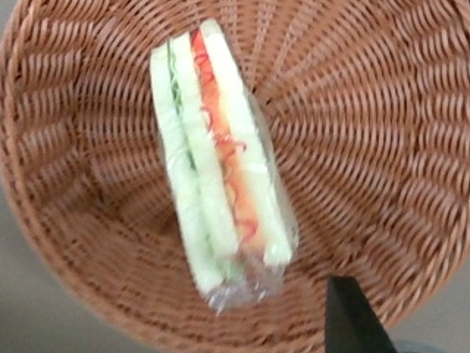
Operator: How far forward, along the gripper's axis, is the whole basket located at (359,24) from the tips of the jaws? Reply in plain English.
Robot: For the fingertips to be even with the whole basket located at (359,24), the arm must advance 7.7 in.
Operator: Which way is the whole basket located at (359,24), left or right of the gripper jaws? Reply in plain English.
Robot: The side of the gripper that the whole basket located at (359,24) is on is the right.
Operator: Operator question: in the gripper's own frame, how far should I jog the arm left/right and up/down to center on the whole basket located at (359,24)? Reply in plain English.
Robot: The sideways and vertical offset from the gripper's axis to the whole basket located at (359,24) is 4.2 in to the right and 2.7 in up.
